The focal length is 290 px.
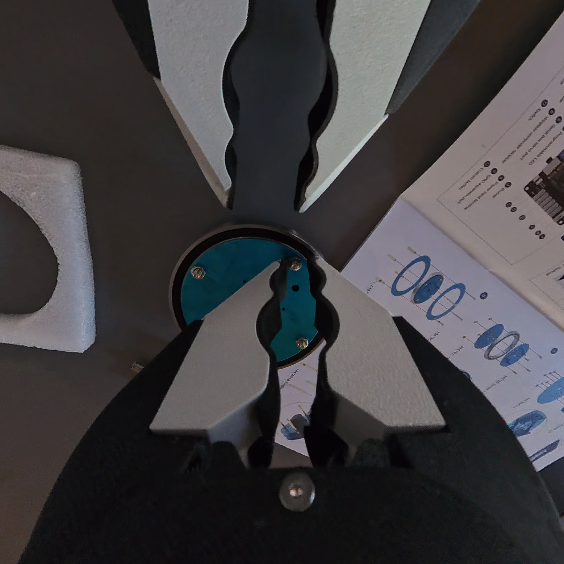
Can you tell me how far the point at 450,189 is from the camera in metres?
0.155

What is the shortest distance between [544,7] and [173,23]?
0.547 ft

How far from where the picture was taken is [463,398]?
0.218 ft

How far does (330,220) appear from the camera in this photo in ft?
0.563

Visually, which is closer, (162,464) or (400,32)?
(162,464)

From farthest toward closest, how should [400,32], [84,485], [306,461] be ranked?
[306,461], [400,32], [84,485]

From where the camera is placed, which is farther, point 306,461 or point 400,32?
point 306,461

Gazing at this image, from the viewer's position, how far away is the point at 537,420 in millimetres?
231

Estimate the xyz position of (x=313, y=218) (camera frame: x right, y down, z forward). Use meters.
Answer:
(0.020, -0.037, 0.171)

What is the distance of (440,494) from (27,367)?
0.269 metres

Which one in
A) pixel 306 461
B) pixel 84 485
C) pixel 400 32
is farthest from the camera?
pixel 306 461

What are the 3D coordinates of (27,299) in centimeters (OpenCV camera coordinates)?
(-15.9, 1.1, 19.6)

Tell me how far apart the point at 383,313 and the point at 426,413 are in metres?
0.037

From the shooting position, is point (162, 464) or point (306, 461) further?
point (306, 461)

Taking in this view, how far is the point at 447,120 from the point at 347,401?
15.5 cm

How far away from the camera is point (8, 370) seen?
0.720ft

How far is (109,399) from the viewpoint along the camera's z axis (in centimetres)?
23.0

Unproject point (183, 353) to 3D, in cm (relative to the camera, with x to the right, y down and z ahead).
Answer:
(-2.7, 2.0, 8.5)

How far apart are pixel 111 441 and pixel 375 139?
165 millimetres

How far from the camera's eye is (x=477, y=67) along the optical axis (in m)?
0.138

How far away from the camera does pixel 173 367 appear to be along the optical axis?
0.081m

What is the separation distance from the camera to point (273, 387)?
7.6cm

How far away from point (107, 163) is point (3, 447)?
0.255m
